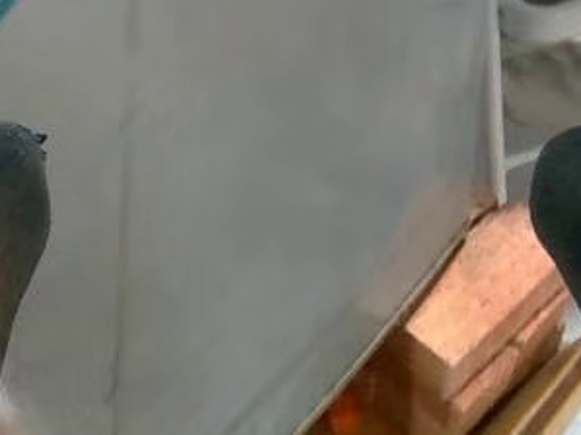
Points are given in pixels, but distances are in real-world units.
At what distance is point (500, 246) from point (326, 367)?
240 millimetres

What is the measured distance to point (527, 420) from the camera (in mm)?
840

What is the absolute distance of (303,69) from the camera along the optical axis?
44.4 cm

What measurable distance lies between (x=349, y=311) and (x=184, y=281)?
24.0 centimetres

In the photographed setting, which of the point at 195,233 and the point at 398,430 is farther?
the point at 398,430

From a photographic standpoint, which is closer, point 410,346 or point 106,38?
point 106,38

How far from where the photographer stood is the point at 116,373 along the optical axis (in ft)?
1.417

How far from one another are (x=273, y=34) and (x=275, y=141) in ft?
0.227

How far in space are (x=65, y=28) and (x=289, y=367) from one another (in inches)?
14.39

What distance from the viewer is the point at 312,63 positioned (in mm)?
451

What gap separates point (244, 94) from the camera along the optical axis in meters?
0.411

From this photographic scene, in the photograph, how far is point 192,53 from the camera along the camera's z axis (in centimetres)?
36.3

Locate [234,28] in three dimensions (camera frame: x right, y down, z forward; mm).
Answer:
(-27, -92, 380)

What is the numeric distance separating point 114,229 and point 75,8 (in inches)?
4.59

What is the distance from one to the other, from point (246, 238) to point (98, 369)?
113 millimetres

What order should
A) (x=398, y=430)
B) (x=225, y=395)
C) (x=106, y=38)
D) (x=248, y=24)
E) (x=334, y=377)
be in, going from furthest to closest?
(x=398, y=430) → (x=334, y=377) → (x=225, y=395) → (x=248, y=24) → (x=106, y=38)

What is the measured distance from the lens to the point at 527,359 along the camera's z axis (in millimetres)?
846

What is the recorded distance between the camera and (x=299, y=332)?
1.944ft

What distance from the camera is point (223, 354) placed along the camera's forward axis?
51.4 centimetres

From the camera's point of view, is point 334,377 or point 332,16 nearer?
point 332,16

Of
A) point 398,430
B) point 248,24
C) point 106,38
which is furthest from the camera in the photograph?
point 398,430

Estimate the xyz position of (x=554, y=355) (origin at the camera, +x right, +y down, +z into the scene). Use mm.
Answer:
(281, 145, 891)

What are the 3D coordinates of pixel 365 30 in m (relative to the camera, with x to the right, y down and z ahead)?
(0.046, -0.115, 0.483)
